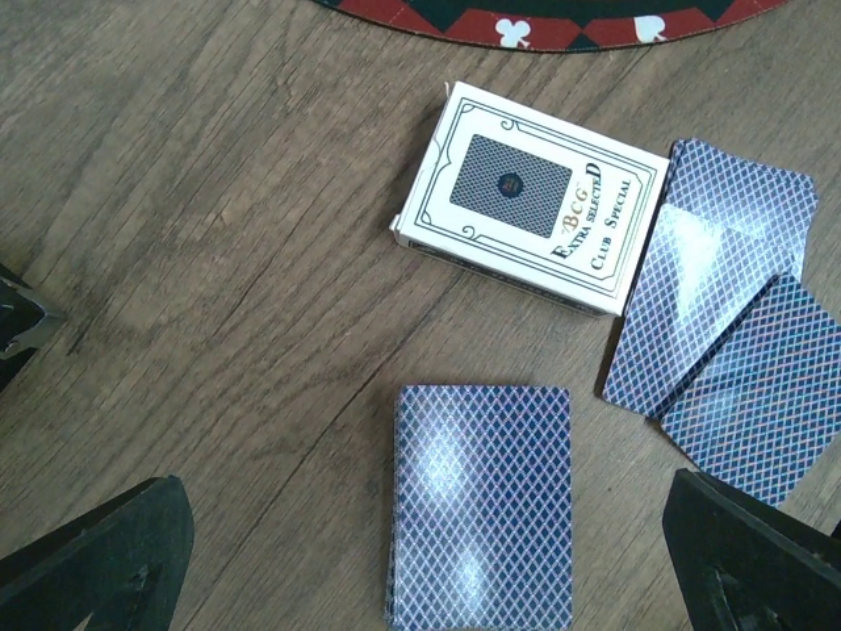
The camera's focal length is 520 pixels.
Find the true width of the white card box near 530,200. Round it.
9 cm
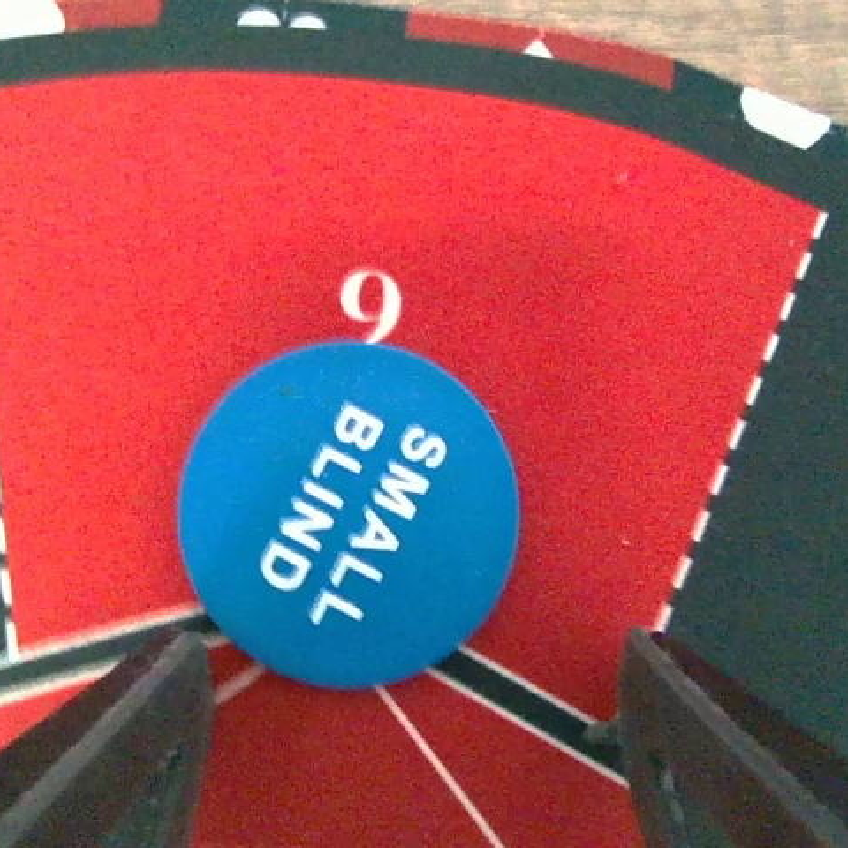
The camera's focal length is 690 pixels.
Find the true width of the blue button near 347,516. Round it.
5 cm
